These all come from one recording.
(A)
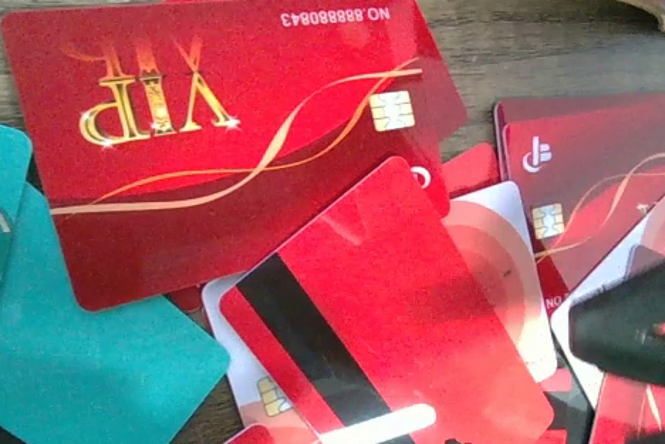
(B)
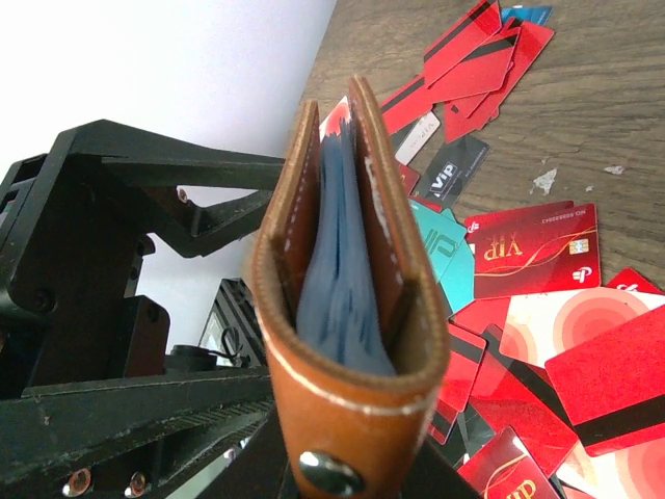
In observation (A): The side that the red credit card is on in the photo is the left.
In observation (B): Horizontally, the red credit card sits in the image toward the right.
